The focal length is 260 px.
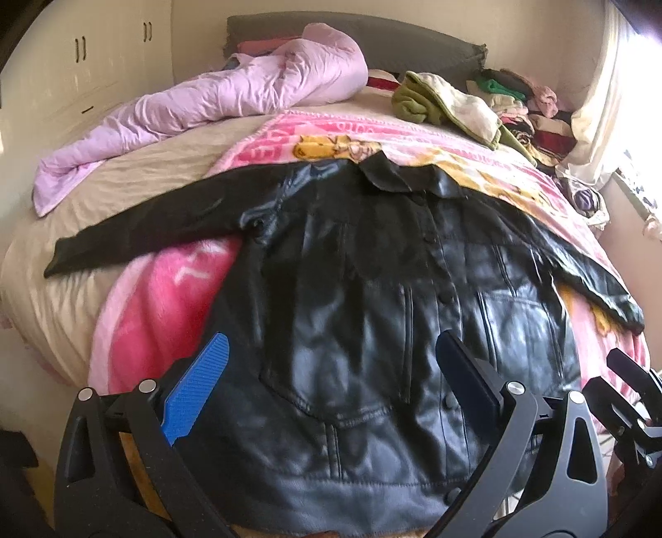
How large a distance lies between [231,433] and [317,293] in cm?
15.3

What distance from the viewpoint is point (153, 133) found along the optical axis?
58.7 centimetres

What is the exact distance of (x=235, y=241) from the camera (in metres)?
0.29

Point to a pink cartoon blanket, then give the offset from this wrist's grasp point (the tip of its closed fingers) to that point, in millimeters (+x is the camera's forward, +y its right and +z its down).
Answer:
(166, 297), offset (96, -173, 1)

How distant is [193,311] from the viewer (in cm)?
22.7

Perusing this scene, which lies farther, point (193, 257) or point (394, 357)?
point (193, 257)

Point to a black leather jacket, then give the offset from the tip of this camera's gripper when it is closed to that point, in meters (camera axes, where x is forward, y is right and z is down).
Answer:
(372, 314), offset (0.109, 0.041, 0.014)

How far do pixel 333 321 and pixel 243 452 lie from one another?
0.457 feet

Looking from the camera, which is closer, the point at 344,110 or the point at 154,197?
the point at 154,197

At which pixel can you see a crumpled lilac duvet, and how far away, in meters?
(214,103), 0.623 meters

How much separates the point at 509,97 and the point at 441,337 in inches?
77.31

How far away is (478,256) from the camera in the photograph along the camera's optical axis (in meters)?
0.33

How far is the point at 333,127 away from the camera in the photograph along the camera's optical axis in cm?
61.7

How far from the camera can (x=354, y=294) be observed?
25.1 cm

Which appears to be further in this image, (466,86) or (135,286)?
(466,86)

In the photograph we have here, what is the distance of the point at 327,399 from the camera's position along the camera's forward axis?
0.581 feet

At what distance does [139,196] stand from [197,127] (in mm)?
435

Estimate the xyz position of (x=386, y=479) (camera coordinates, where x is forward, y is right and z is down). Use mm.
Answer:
(129, 39, 154)

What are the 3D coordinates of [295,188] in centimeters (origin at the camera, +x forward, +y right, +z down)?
(36.2, -5.2, -11.0)

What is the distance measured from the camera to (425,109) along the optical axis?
837 millimetres
